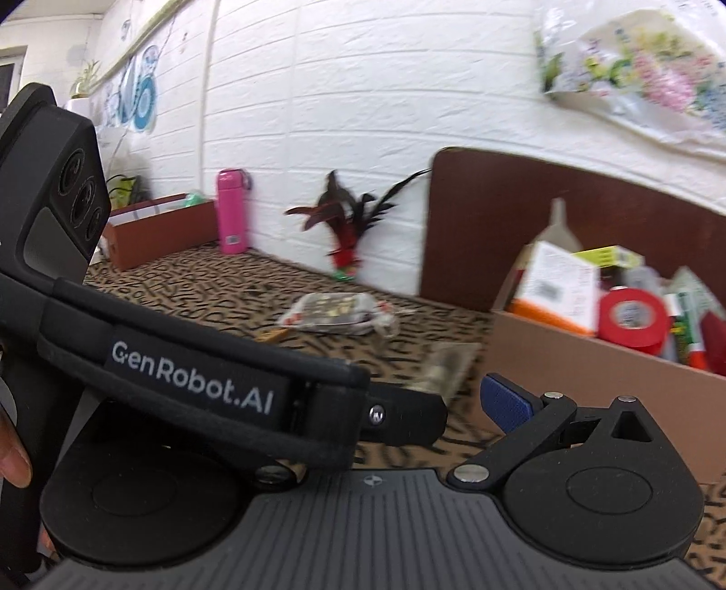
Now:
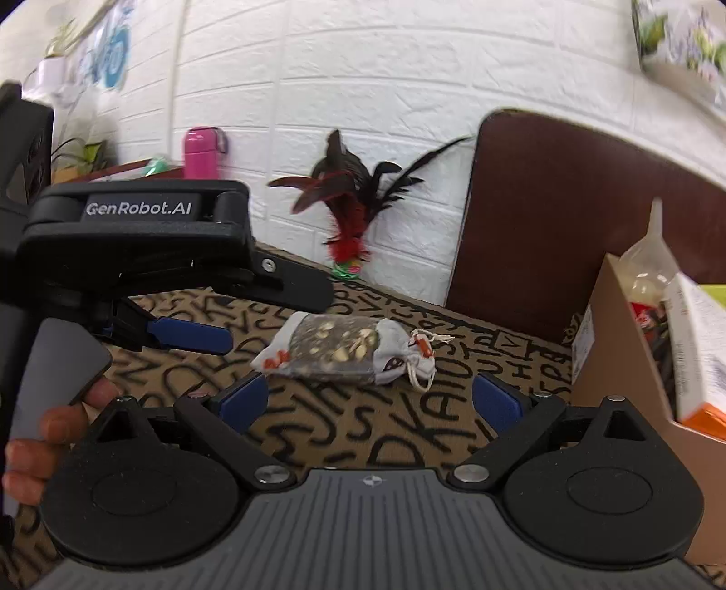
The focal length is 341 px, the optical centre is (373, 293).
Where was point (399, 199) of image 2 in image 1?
[380, 219]
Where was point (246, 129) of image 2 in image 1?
[265, 170]
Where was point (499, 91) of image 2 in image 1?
[444, 134]
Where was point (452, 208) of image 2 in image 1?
[417, 223]
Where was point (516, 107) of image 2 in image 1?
[456, 145]
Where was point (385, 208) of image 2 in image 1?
[369, 227]
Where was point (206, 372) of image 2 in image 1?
[246, 331]
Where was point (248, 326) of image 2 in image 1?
[274, 306]
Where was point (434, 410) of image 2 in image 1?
[395, 348]
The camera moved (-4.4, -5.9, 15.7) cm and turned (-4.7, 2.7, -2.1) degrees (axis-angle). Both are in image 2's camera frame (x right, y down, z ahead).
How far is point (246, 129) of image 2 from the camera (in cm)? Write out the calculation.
Same point in image 1: (265, 170)
Lens distortion: too large to triangulate
Depth ≈ 50.6 cm
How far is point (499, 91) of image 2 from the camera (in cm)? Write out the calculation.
Same point in image 1: (444, 134)
Lens distortion: too large to triangulate
Depth ≈ 32.1 cm
